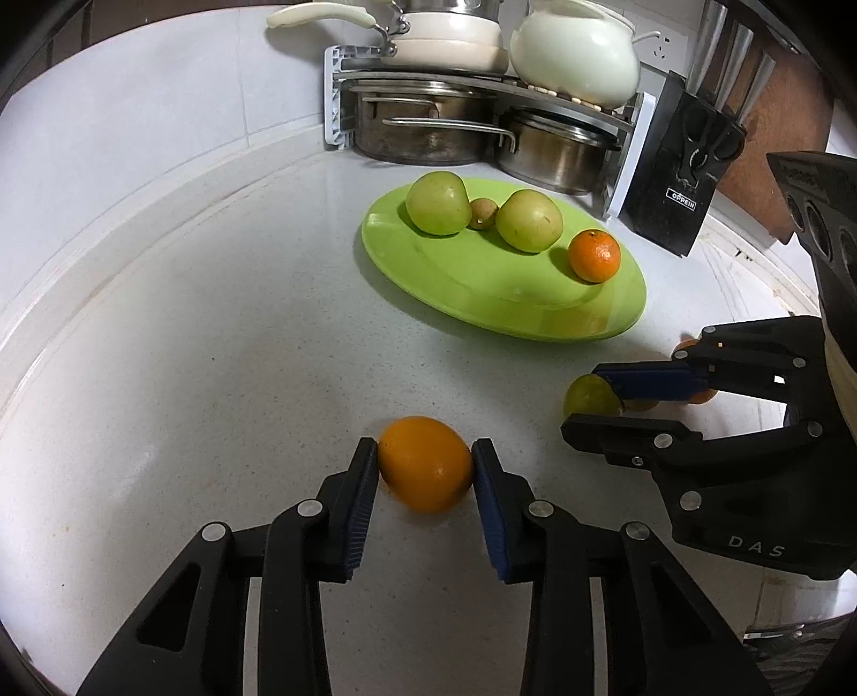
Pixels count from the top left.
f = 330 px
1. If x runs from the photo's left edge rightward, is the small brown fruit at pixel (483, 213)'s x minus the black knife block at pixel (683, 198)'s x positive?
no
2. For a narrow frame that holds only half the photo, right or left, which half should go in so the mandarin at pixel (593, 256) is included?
right
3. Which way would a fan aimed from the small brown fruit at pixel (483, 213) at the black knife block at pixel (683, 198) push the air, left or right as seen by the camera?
right
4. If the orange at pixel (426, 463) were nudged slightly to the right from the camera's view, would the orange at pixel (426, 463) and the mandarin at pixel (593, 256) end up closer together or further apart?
closer together
